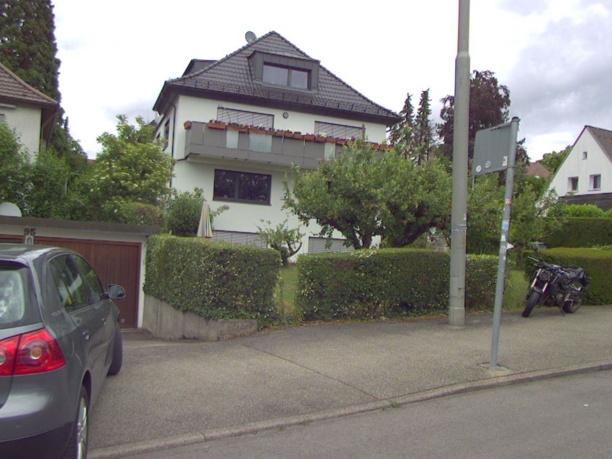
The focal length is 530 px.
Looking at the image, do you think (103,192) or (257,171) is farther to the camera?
(257,171)

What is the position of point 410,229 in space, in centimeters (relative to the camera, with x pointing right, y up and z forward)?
(274, -1, 1441)

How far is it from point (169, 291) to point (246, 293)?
2.42 m

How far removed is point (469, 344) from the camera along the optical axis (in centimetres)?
745

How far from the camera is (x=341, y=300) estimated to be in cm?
963

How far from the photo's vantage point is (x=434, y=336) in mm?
7965

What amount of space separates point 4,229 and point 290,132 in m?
14.7

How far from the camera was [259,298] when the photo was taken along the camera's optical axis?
28.9 feet

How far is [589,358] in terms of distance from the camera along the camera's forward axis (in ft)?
23.3

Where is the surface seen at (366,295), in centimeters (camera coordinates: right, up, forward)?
(108, -116, 983)

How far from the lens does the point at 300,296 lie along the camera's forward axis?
9.34m

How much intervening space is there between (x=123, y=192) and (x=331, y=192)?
6647mm

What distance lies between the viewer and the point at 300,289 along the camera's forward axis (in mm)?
9289

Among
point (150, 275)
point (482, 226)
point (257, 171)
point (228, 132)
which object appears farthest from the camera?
point (257, 171)

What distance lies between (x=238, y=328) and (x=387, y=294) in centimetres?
300

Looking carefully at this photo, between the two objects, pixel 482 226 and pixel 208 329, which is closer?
pixel 208 329

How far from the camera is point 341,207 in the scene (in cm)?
1398

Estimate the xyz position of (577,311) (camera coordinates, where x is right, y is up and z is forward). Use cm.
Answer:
(538, -159, 1117)

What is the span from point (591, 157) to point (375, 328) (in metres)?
47.7

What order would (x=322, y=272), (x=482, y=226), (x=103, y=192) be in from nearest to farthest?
1. (x=322, y=272)
2. (x=482, y=226)
3. (x=103, y=192)

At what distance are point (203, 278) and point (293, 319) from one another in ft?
5.65

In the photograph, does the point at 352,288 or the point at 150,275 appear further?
the point at 150,275

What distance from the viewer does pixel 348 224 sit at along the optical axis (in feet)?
50.7
